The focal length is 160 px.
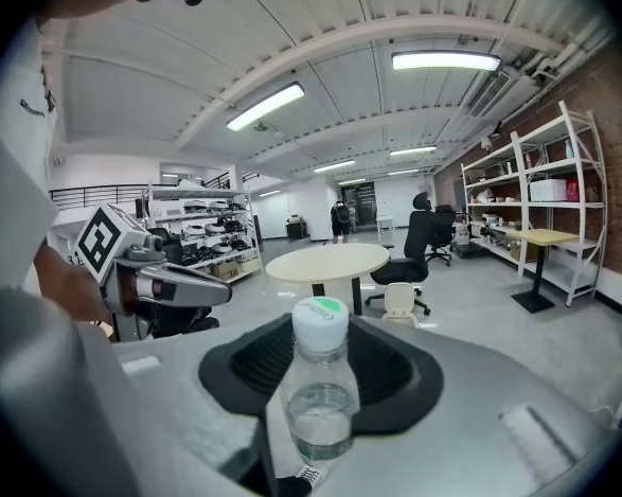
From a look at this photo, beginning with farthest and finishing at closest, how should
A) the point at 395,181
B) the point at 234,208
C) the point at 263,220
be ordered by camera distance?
1. the point at 263,220
2. the point at 395,181
3. the point at 234,208

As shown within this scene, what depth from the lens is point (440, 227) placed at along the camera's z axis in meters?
2.371

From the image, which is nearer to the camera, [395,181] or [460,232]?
[460,232]

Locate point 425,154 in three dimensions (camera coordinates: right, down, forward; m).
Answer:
(3.616, -2.999, 3.903)

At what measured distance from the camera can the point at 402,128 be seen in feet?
8.440

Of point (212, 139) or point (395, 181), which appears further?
point (395, 181)

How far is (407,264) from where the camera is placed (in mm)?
1147

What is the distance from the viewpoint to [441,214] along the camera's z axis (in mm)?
2399

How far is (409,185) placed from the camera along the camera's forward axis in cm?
478.4

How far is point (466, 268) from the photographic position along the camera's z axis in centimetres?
178.7

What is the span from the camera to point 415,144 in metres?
3.282

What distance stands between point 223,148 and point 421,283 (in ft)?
13.816

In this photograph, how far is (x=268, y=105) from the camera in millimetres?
1391

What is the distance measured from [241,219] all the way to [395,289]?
3251 mm

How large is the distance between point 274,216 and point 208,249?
11.747ft

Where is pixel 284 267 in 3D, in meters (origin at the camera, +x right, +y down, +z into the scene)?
(-0.181, 0.131, 1.086)

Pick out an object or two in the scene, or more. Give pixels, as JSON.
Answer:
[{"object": "clear plastic bottle", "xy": [318, 406]}]

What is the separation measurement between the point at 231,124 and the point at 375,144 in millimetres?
3351
